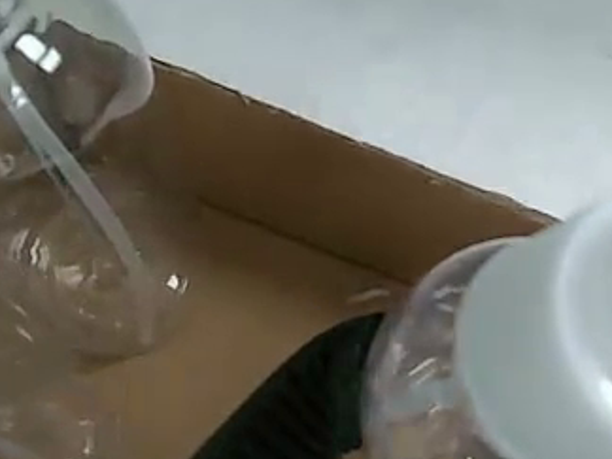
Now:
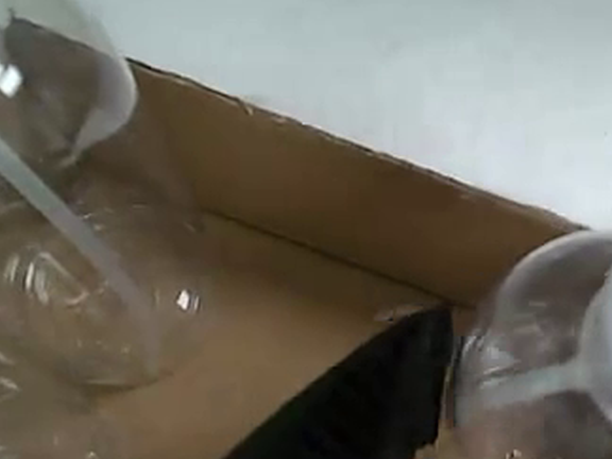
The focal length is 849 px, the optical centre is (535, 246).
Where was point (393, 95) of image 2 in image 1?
[370, 104]
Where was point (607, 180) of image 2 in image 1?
[562, 185]
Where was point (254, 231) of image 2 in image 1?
[238, 221]
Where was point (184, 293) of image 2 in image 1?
[174, 276]
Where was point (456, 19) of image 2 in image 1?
[428, 38]
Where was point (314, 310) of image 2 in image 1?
[292, 294]
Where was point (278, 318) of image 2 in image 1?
[259, 300]
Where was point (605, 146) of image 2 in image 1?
[561, 155]
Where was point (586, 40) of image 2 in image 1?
[546, 61]
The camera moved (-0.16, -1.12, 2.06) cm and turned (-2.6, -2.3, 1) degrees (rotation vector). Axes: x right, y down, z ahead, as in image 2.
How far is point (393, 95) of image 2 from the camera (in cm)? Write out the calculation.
In image 1: (370, 104)
Lens distortion: small
With the camera's turn undone = (370, 104) rotated by (2.6, 2.3, -1) degrees = (401, 68)
Parallax in y = 68 - 95 = -27 px
Pixels from centre = 68 - 246 = -178 px
Depth = (focal length · move down - pixels from centre · move ahead) / parallax = (849 · (-1.12) - (-178) · 2.06) / (-27) = (-950.88 - (-366.68)) / (-27) = -584.2 / (-27) = 21.6 cm
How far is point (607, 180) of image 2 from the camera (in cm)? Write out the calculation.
In image 1: (562, 185)
Lens distortion: small
With the camera's turn undone = (562, 185) rotated by (2.6, 2.3, -1) degrees = (595, 145)
Parallax in y = 145 - 180 = -35 px
Pixels from centre = 145 - 246 = -101 px
Depth = (focal length · move down - pixels from centre · move ahead) / parallax = (849 · (-1.12) - (-101) · 2.06) / (-35) = (-950.88 - (-208.06)) / (-35) = -742.82 / (-35) = 21.2 cm
